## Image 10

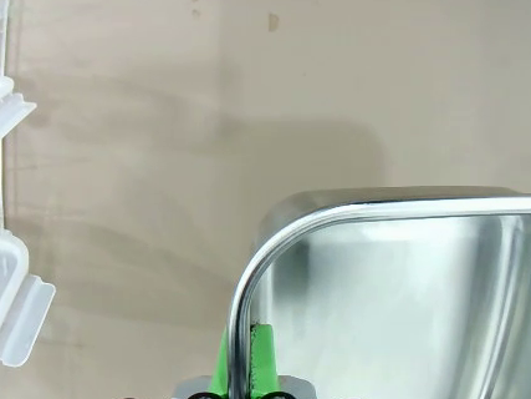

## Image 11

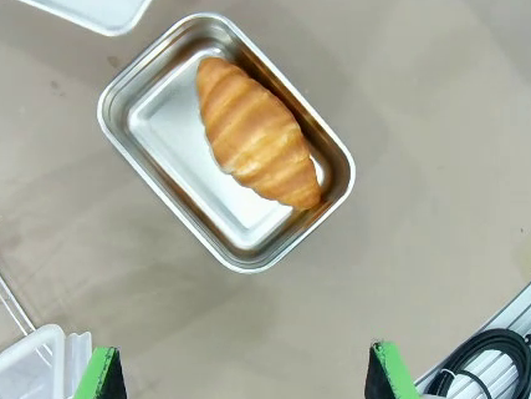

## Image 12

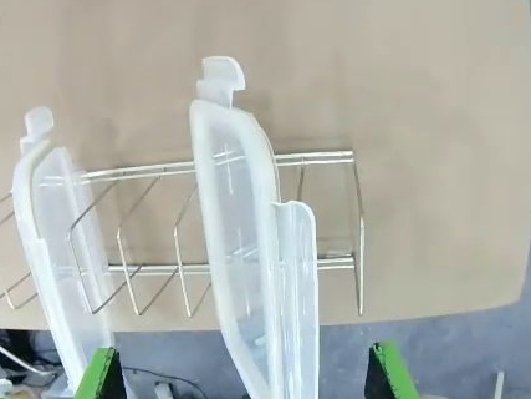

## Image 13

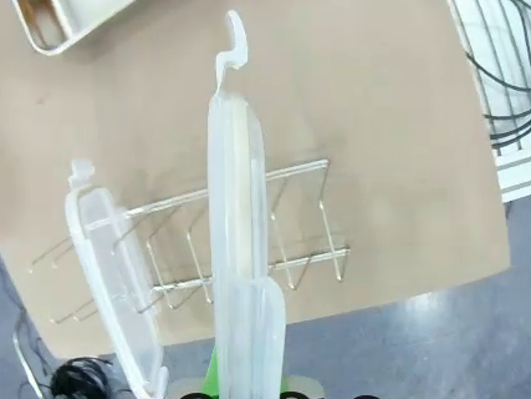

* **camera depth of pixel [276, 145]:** 42.1 centimeters
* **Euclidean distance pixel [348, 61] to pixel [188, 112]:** 16.0 centimeters
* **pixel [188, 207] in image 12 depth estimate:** 36.7 centimeters
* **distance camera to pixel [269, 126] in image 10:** 31.6 centimeters
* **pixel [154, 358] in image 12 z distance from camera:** 163.9 centimeters
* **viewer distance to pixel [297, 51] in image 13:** 39.3 centimeters
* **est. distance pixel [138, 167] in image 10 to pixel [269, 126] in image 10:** 9.9 centimeters
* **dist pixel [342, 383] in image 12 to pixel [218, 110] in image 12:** 150.6 centimeters
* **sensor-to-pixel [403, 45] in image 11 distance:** 38.9 centimeters
